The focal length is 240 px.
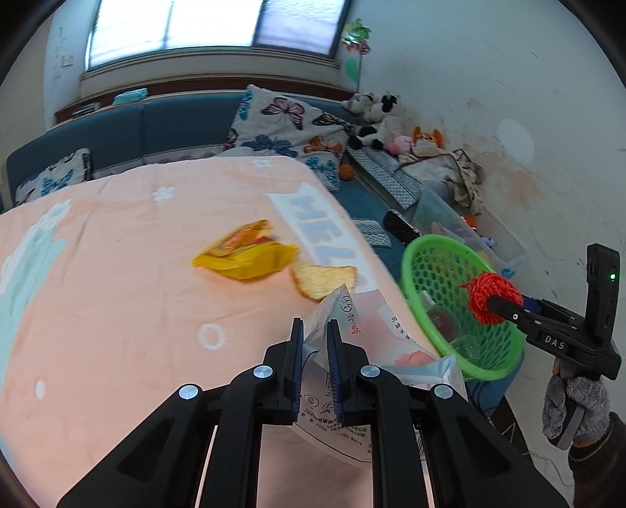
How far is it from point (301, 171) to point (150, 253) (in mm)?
338

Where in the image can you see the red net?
(484, 285)

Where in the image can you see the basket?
[415, 254]

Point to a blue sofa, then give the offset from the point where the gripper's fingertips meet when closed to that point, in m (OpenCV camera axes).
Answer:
(176,121), offset (-0.638, -0.712, 0.719)

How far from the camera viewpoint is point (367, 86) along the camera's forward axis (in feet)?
4.029

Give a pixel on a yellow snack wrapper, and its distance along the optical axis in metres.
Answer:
[245,254], 0.229 metres

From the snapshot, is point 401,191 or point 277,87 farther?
point 277,87

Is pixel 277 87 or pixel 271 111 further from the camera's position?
pixel 277 87

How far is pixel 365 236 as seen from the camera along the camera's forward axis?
865 mm

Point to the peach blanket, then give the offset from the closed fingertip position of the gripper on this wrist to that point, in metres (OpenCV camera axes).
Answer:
(117, 274), offset (-0.231, -0.025, 0.087)

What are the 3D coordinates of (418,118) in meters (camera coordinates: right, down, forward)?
(0.554, -0.773, 1.001)

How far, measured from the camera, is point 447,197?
84.3cm

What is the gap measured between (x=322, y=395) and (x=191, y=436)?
77 mm

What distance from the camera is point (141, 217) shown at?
11.30 inches

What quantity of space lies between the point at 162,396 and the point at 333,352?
168 millimetres

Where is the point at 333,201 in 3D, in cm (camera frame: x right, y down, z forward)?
(3.7, -11.2, 41.4)

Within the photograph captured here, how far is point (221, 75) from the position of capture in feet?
3.491

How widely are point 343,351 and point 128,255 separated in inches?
11.41

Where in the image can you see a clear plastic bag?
(376,332)

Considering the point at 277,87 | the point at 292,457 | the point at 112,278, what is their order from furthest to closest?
the point at 277,87, the point at 112,278, the point at 292,457

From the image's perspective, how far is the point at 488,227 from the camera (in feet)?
2.597

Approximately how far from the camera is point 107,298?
0.194m

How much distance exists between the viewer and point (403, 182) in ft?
3.121
